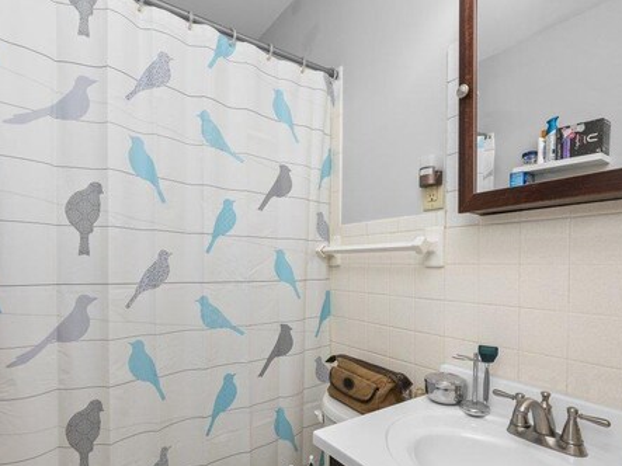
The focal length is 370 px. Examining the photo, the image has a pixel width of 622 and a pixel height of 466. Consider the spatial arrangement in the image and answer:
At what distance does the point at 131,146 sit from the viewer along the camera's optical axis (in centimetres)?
119

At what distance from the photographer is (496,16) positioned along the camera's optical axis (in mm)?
985

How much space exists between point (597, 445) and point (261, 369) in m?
1.03

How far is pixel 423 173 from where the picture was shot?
1.14 meters

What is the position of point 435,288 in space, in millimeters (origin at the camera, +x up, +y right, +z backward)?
(-172, 384, -1121)

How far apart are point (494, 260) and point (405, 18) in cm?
86

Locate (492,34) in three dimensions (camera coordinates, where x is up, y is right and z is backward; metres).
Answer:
(0.52, 0.48, -0.99)

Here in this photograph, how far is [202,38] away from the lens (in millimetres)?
1327

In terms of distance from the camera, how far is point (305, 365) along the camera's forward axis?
1509 mm

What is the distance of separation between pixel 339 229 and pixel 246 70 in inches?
27.1

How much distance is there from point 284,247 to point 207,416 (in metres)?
0.66

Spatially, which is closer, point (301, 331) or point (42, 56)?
point (42, 56)

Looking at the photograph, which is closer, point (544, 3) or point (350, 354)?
point (544, 3)

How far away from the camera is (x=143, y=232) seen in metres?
1.19

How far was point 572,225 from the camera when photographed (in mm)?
825

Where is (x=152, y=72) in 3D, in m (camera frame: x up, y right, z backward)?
(0.50, -0.50, -1.24)

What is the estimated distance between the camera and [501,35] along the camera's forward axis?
3.20ft

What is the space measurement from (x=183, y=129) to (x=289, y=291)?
0.69 m

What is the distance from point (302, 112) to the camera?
1537mm

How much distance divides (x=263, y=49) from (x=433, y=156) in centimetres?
79

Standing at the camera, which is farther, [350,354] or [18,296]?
[350,354]

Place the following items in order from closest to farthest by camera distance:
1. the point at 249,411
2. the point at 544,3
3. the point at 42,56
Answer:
the point at 544,3, the point at 42,56, the point at 249,411

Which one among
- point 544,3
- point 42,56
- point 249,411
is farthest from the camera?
point 249,411
